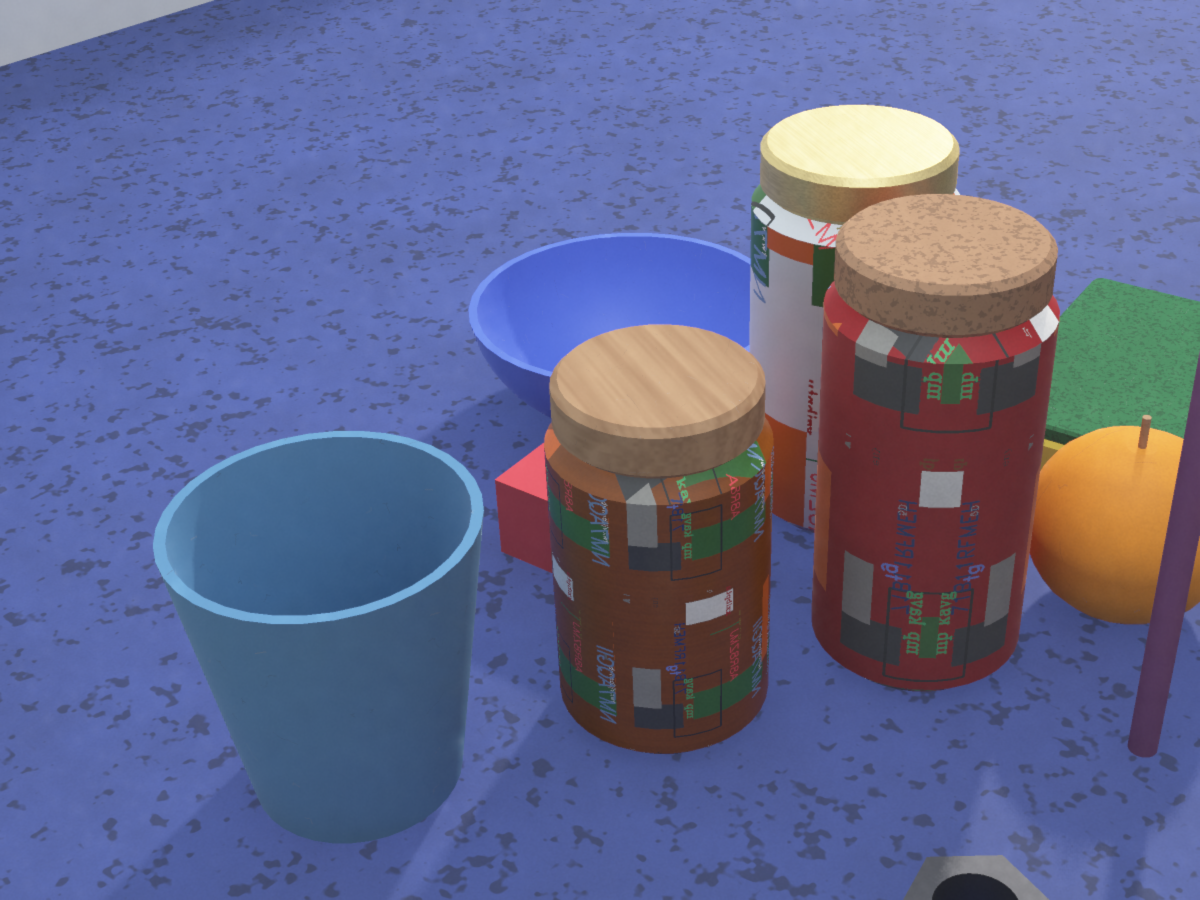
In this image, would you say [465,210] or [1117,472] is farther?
[465,210]

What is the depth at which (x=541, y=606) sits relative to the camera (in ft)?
1.725

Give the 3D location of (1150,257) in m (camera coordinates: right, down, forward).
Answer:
(0.232, -0.081, 0.706)

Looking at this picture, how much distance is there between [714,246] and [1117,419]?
0.168 meters

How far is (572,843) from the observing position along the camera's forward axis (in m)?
0.442

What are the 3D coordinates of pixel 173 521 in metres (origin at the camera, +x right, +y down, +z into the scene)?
(-0.108, 0.018, 0.426)

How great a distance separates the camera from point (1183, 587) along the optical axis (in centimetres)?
42.8

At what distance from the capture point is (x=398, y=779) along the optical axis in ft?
1.424

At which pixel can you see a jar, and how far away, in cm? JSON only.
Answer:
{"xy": [931, 437], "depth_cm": 43.1}

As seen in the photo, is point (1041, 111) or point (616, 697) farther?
point (1041, 111)

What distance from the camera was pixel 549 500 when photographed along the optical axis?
0.441 metres

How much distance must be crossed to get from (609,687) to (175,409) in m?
0.256

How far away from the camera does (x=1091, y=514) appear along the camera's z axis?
1.573ft

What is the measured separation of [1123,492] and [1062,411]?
0.090m

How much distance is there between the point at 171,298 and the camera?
70.9 cm

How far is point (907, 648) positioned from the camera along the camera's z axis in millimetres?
471

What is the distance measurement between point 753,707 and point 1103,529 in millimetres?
112

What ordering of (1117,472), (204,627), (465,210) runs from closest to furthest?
(204,627)
(1117,472)
(465,210)
